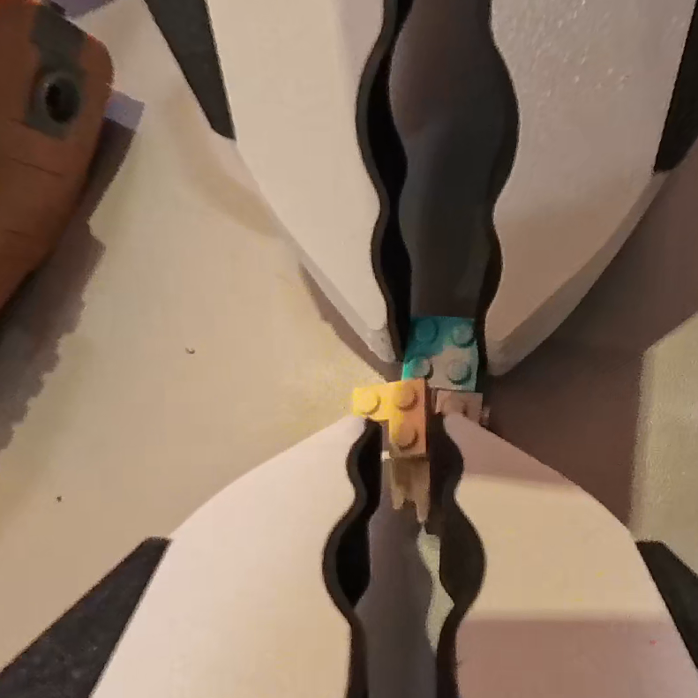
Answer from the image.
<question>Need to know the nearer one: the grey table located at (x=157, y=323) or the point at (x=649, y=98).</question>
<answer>point at (x=649, y=98)</answer>
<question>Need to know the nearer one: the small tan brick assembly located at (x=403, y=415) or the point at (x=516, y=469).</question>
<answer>point at (x=516, y=469)</answer>
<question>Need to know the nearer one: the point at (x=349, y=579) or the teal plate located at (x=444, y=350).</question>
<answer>point at (x=349, y=579)</answer>
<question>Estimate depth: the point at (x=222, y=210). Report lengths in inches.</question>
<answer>7.6</answer>
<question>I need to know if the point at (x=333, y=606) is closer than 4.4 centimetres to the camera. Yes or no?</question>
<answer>no</answer>
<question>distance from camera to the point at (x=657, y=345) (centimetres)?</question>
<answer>15.7</answer>
